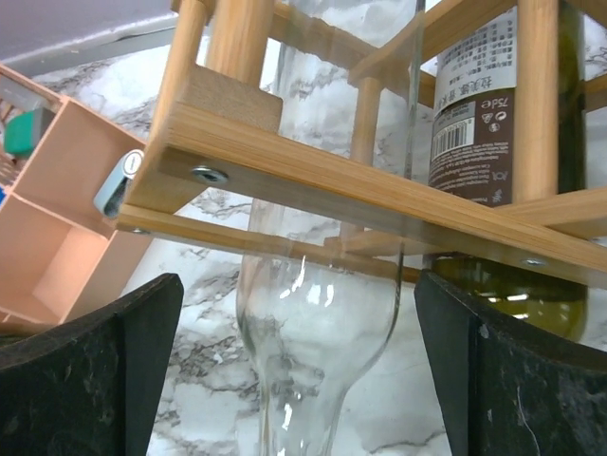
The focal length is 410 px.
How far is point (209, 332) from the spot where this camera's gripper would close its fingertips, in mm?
203

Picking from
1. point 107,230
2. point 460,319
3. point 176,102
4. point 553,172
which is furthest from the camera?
point 107,230

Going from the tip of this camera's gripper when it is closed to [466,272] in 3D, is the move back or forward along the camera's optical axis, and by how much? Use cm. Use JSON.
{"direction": "forward", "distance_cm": 3.4}

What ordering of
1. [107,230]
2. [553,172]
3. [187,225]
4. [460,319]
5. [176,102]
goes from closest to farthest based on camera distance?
1. [176,102]
2. [460,319]
3. [553,172]
4. [187,225]
5. [107,230]

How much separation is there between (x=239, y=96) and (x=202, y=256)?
0.28 m

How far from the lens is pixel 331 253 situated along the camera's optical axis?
0.14m

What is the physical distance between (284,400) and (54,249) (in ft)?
0.98

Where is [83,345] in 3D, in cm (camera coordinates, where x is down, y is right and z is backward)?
(2.5, -4.7, -8.8)

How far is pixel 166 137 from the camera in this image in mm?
75

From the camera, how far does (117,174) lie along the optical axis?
36.2cm

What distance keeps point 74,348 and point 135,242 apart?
0.924 ft

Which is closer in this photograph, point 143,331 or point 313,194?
point 313,194

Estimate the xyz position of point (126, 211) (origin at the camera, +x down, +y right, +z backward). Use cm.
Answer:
(-0.7, -7.1, -16.7)

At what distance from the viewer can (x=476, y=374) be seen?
9.5 centimetres

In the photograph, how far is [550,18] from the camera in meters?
0.14

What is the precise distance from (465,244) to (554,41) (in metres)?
0.09

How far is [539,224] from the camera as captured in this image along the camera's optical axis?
11.9 cm

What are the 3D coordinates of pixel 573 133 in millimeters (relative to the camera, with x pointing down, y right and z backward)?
(-42, 119, -177)

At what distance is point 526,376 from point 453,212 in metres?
0.04

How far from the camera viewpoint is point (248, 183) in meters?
0.09

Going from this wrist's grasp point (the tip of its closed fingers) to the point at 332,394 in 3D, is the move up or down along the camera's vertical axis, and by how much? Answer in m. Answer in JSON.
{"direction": "down", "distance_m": 0.041}

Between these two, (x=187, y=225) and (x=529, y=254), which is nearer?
(x=529, y=254)

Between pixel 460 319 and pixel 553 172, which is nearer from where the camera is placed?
pixel 460 319

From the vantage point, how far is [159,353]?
5.06 inches

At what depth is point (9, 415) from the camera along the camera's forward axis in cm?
6.6

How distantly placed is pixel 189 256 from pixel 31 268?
13.1 centimetres

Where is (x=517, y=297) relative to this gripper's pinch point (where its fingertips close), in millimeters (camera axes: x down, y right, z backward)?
(10, 93, -25)
